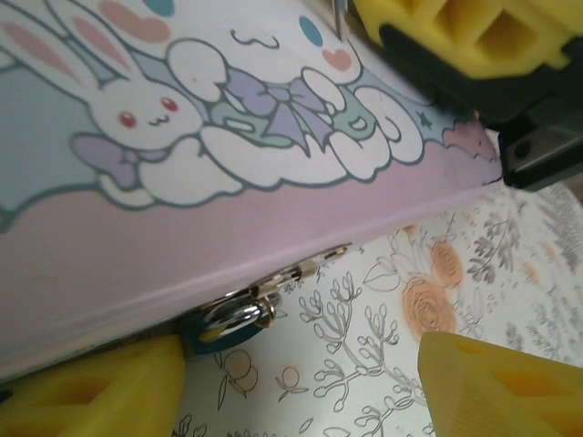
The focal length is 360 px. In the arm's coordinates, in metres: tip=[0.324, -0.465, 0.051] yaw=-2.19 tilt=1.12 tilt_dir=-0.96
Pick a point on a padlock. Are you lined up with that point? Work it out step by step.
Padlock: pixel (221, 325)
Spot straight below the gripper: (248, 366)
Gap right in the image: about -0.022 m
Gap up in the image: about 0.004 m
Image right, in the arm's axes = (cos(yaw), sin(yaw)) = (cos(-2.19), sin(-2.19)) = (-0.580, -0.814)
Image up, in the arm's axes = (-sin(yaw), cos(yaw)) = (0.814, -0.580)
Move = gap right * image right + gap up * image up = -0.022 * (-0.580, -0.814) + 0.004 * (0.814, -0.580) = (0.016, 0.016) m
New position = tip + move = (0.324, -0.465) + (0.016, 0.016) = (0.340, -0.449) m
Distance to move = sqrt(0.016^2 + 0.016^2) = 0.023 m
Lined up (within 0.02 m)? 0.023 >= 0.02, so no
